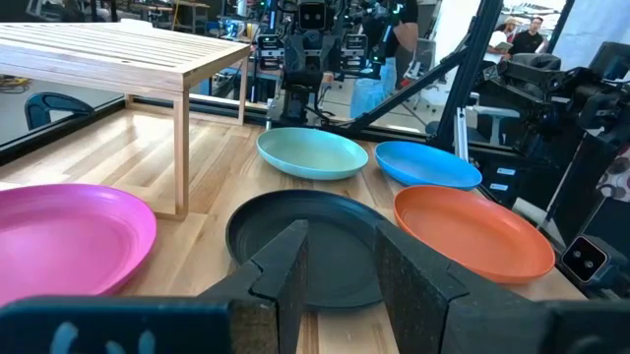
What advance is still needed to bring the fingertips level with the black plate near column 342, row 220 in cm?
27.4 cm forward.
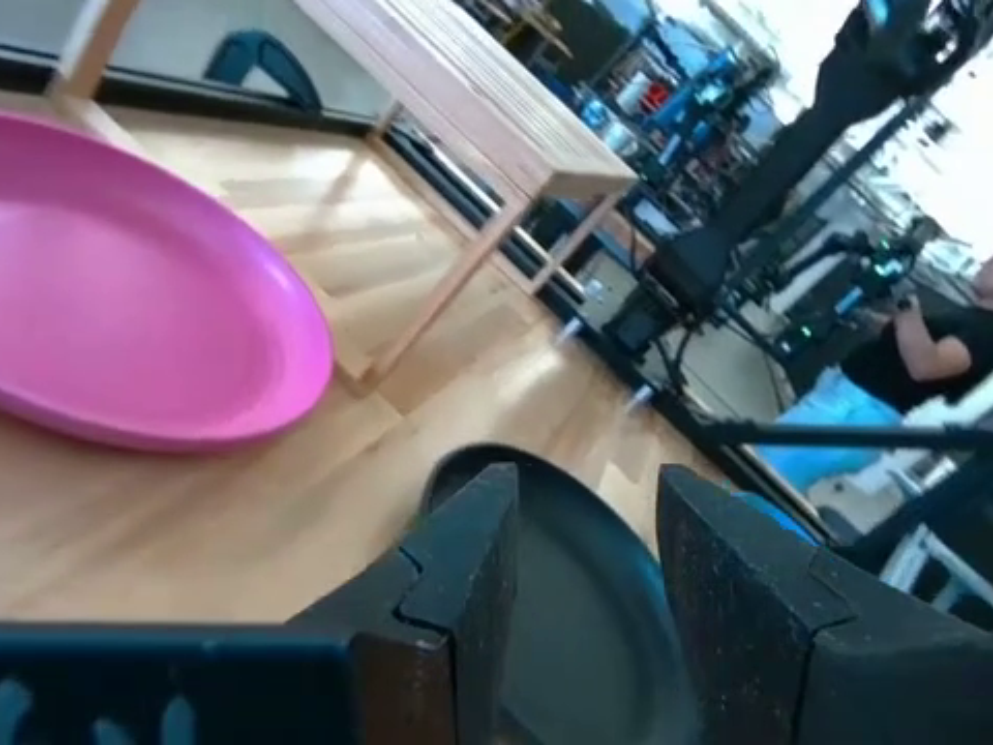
What advance is still needed to bring the fingertips level with the black plate near column 598, row 692 in cm?
16.2 cm forward.
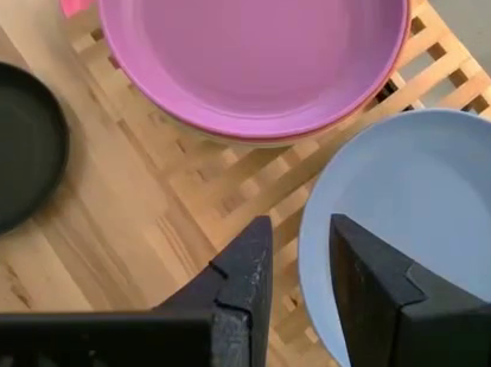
What advance is still needed to bring the fingertips level with the purple plate near column 255, row 37 in cm?
17.6 cm forward.
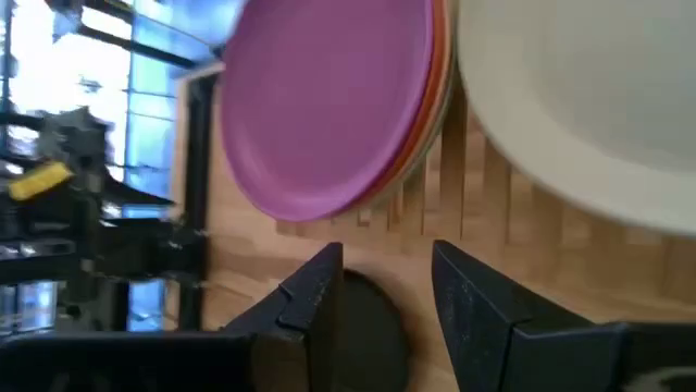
What advance is still needed to bring the fingertips level with the purple plate near column 327, row 58 in cm?
16.4 cm forward.
